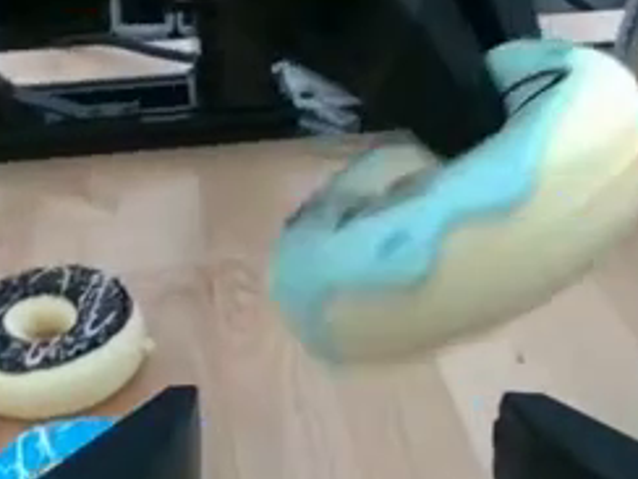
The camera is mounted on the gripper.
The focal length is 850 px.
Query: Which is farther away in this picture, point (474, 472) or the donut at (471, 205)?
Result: Point (474, 472)
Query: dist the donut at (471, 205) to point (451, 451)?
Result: About 7.8 inches
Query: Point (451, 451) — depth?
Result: About 13.1 inches
